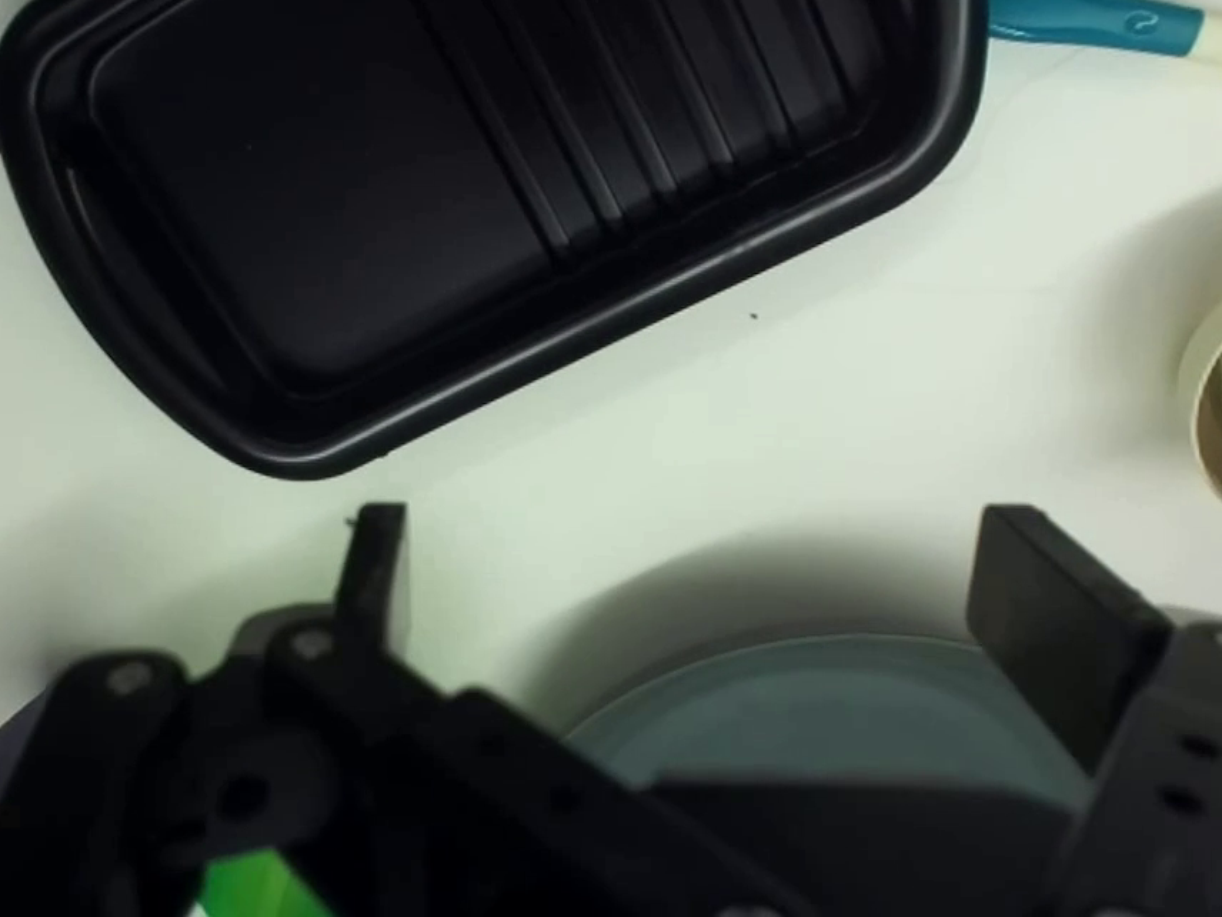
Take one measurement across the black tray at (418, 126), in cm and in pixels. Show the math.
Actual size ≈ 24.7 cm
Edges: (13, 182), (925, 182)
Apparent size = 925 - 13 = 912 px
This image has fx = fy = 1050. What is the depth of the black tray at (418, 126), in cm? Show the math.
Distance = focal length * actual size / apparent size = 1050 * 24.7 / 912 = 28.4 cm
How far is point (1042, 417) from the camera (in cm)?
32.6
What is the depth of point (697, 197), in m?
0.30
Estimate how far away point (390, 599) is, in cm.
12.9
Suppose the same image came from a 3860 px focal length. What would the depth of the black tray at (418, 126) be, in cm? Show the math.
Distance = focal length * actual size / apparent size = 3860 * 24.7 / 912 = 104.5 cm
